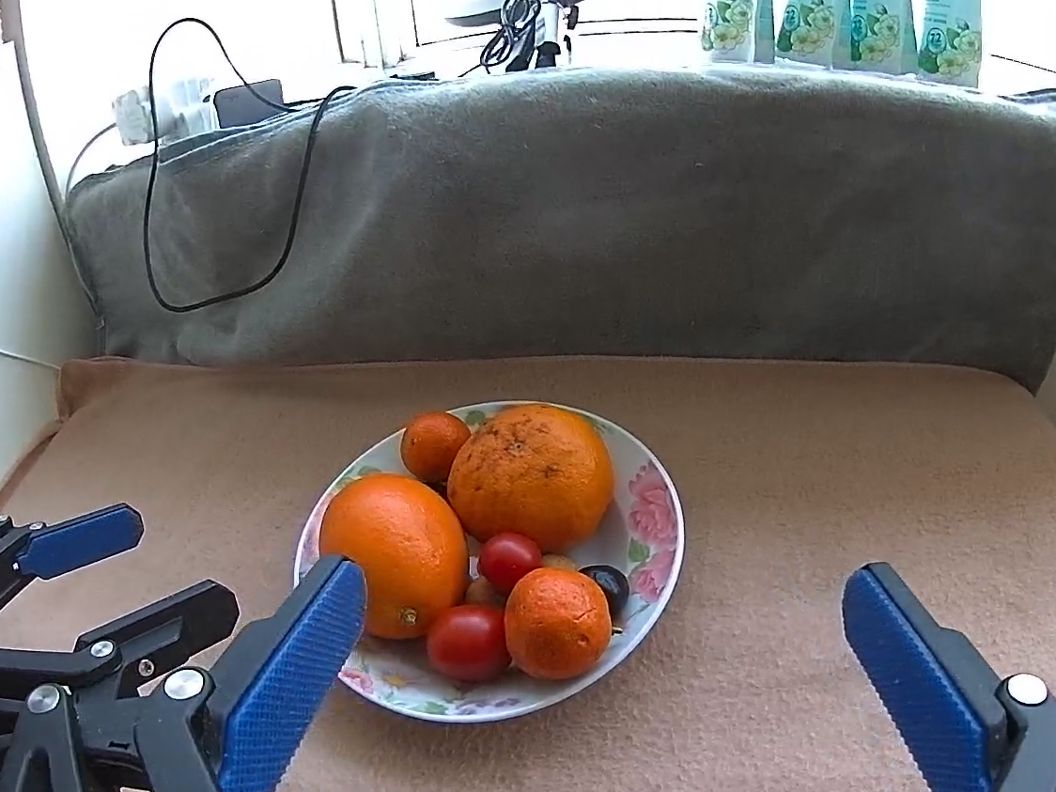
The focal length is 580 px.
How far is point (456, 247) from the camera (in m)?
0.314
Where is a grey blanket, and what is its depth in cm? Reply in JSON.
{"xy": [724, 210], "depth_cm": 29.5}
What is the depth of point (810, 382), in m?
0.337
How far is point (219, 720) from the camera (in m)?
0.059
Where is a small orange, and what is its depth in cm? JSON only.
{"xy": [557, 621], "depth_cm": 17.9}
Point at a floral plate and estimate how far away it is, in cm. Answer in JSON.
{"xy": [641, 536], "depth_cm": 24.9}
